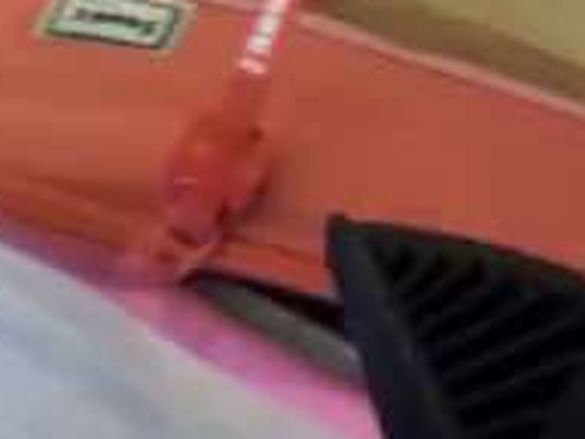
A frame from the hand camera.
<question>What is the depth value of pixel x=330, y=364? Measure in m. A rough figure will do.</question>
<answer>0.25 meters</answer>
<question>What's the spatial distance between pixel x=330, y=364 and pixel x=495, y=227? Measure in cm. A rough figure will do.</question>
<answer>5 centimeters</answer>
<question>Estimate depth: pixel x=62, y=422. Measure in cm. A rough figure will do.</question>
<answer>39 centimeters</answer>
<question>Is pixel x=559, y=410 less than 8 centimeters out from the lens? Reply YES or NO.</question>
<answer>NO</answer>
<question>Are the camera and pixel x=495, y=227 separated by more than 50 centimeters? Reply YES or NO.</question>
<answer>NO</answer>
